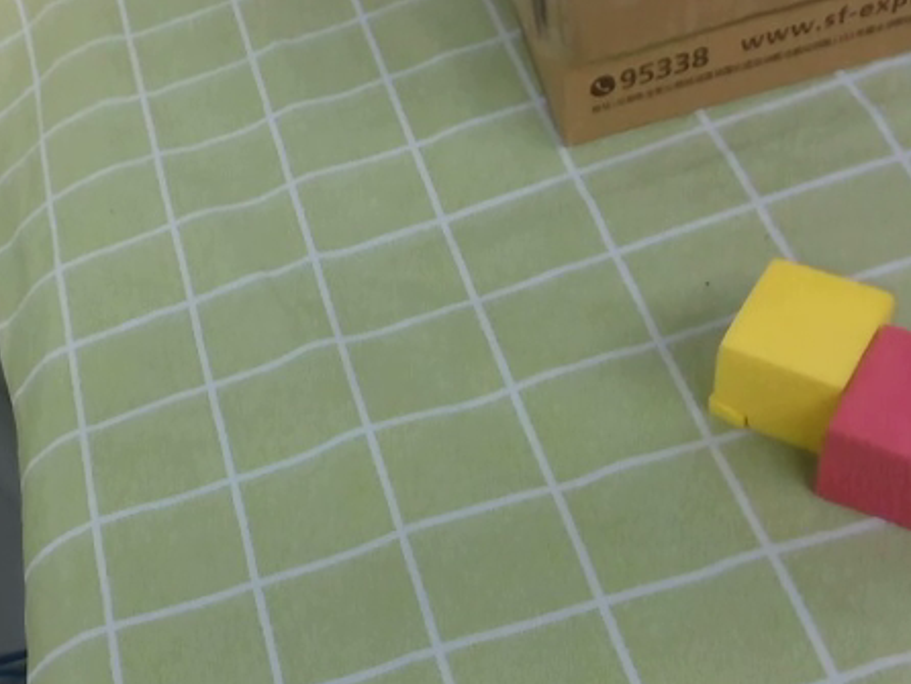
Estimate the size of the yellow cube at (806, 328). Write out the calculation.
Real size ≈ 4.8 cm
Endpoints: (753, 428), (835, 275)
Size in the image = √((835 − 753)² + (428 − 275)²) = 174 px
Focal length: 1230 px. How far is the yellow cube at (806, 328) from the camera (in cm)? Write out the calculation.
Distance from the camera = focal length × real size ÷ size in the image = 1230 × 4.8 ÷ 174 = 33.9 cm
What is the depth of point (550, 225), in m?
0.429
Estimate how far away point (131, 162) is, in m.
0.498
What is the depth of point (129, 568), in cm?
39.6
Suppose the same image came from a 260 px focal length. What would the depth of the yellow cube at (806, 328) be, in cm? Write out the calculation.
Distance from the camera = focal length × real size ÷ size in the image = 260 × 4.8 ÷ 174 = 7.2 cm
